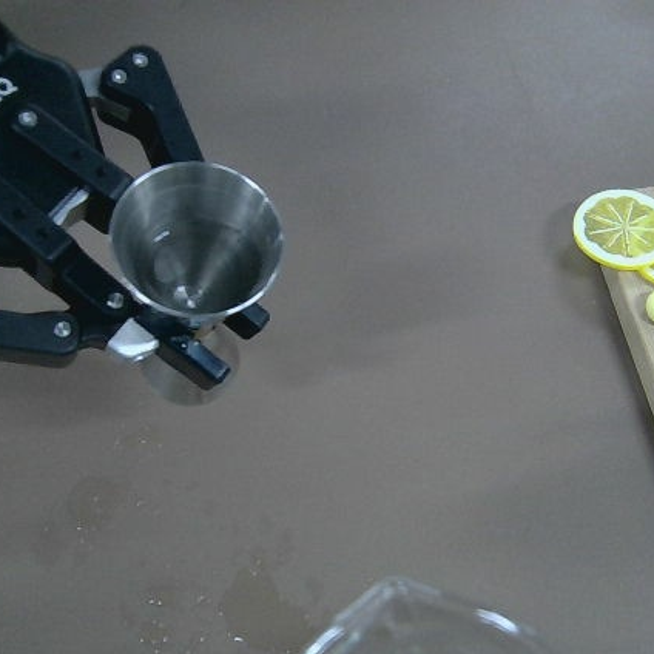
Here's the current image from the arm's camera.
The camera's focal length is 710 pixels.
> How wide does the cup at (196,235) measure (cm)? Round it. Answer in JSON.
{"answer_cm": 5}
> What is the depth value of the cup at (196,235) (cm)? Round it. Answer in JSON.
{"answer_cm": 23}
